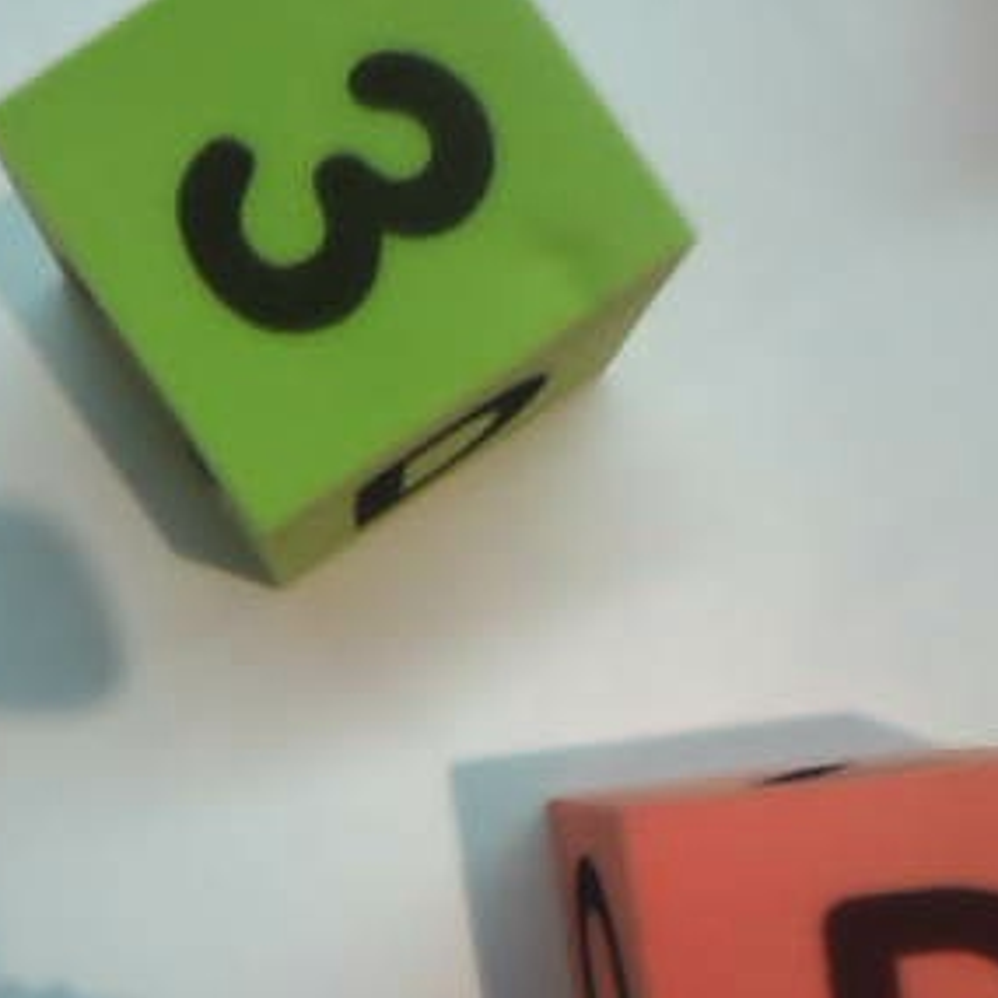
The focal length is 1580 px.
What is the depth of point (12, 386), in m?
0.20
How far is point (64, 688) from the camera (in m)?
0.20
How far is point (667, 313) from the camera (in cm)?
20.1
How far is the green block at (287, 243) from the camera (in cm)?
14.9
